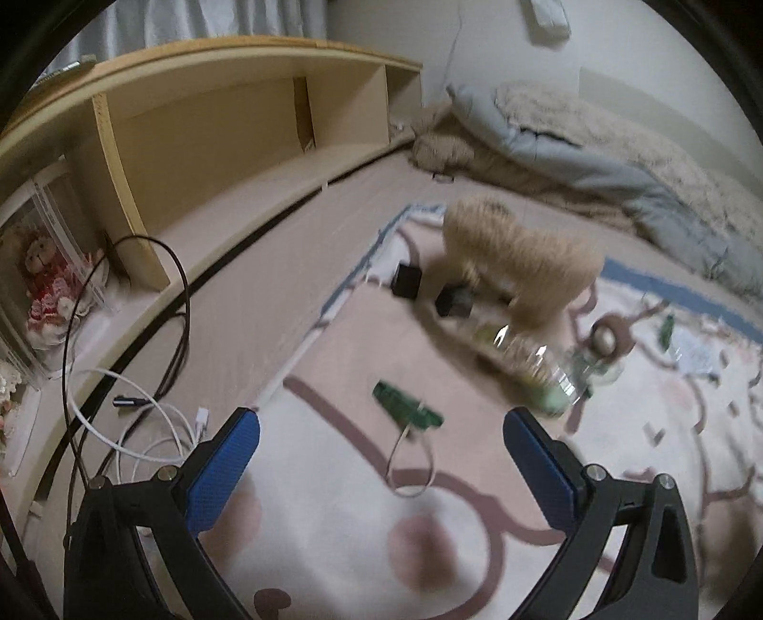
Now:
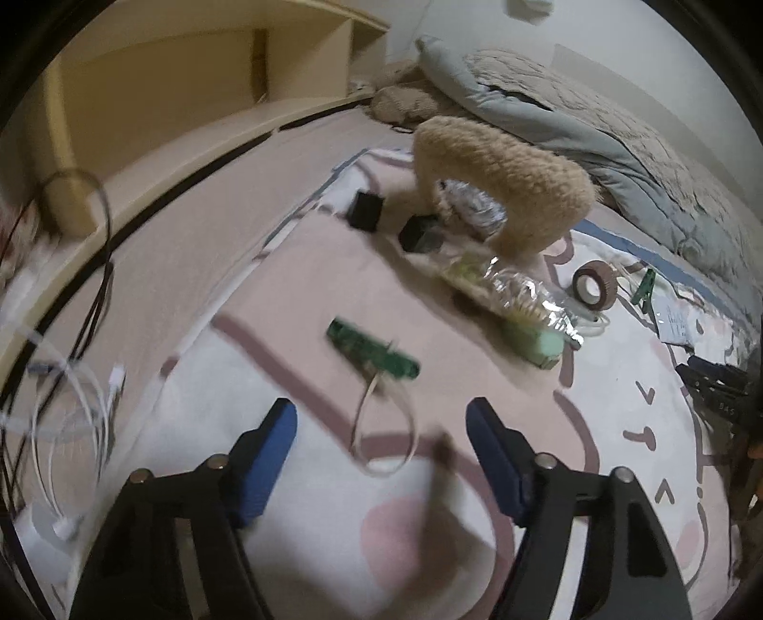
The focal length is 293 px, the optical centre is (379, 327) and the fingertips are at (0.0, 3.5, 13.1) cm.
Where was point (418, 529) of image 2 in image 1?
[428, 539]
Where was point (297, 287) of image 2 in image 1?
[350, 354]
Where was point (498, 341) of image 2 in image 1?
[513, 395]
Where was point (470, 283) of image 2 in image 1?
[489, 349]
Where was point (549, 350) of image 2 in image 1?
[554, 403]
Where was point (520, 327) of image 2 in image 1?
[529, 384]
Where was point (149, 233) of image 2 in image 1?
[219, 288]
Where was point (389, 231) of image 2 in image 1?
[428, 296]
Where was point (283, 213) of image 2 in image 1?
[337, 279]
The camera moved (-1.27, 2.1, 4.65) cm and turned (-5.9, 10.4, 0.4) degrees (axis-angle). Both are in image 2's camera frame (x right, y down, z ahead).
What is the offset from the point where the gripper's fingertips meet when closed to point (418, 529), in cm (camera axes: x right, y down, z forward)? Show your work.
Match in image 1: (428, 539)
Lens distortion: too large to triangulate
Depth: about 9.9 cm
Right of the camera: about 1.6 cm
Down from the camera: about 8.3 cm
Offset = (right, down, depth) - fingertips = (1.6, 8.3, 9.9) - (0.0, 3.5, 13.1) = (1.6, 4.8, -3.2) cm
Would the fingertips close on that exact spot? no
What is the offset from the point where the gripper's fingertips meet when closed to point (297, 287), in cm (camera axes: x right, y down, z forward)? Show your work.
Match in image 1: (350, 354)
Lens distortion: small
Without the rotation = (350, 354) rotated by (5.9, -10.4, -0.4) degrees = (295, 324)
Shift in y = 324 - 287 = 37 px
Pixels from centre = 324 - 327 = -3 px
Depth = (focal length * move down - pixels from centre * move ahead) / shift = (293 * 2.1 - (-3) * 4.65) / 37 = (615.3 - (-13.95)) / 37 = 629.25 / 37 = 17.0 cm
Right of the camera: about -4.9 cm
Down from the camera: about -2.4 cm
Offset = (right, down, depth) - fingertips = (-4.9, -2.4, 17.0) - (0.0, 3.5, 13.1) = (-4.9, -5.9, 3.9) cm
Would the fingertips close on that exact spot? no
